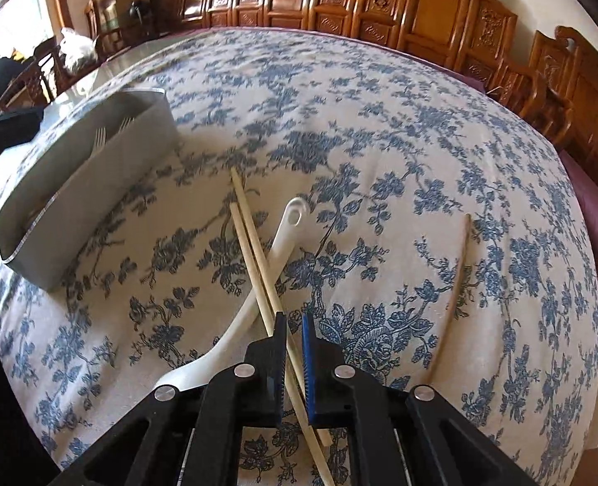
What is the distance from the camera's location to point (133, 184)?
190 millimetres

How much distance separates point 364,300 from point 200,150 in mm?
190

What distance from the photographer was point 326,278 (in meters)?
0.153

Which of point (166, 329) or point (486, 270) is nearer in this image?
point (166, 329)

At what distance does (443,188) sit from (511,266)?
94 millimetres

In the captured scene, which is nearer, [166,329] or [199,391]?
[199,391]

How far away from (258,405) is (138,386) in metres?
0.102

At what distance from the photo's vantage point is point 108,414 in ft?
0.319

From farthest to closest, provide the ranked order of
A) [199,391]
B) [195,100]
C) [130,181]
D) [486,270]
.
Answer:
[195,100] > [130,181] > [486,270] > [199,391]

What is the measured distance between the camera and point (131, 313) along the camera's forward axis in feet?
0.441

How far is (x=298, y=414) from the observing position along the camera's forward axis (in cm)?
10.9

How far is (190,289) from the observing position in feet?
0.477

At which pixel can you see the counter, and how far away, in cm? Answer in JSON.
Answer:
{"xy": [441, 116], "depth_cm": 27.8}

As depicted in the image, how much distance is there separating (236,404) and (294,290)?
0.300ft

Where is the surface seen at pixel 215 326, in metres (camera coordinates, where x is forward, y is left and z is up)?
(0.135, 0.048, -0.047)

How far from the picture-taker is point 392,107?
27.3cm

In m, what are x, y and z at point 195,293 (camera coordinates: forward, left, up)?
(0.145, 0.063, -0.030)

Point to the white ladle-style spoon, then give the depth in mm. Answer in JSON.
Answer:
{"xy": [271, 261], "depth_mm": 155}

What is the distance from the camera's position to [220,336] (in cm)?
13.2
